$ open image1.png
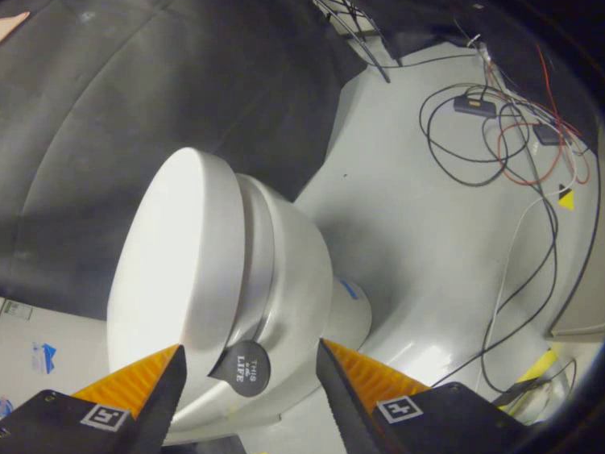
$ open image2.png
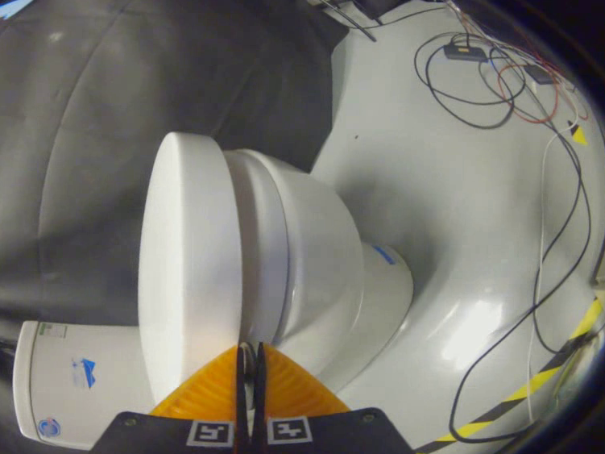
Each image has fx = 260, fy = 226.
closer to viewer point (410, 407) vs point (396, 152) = point (410, 407)
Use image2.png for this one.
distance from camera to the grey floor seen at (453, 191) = 0.437m
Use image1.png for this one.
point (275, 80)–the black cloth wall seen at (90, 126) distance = 0.482m
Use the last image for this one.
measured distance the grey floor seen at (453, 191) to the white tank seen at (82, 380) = 0.770m
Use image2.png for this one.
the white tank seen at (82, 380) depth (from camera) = 0.253m
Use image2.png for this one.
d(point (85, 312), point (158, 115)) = 0.724m
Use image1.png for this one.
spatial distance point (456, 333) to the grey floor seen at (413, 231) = 0.279m
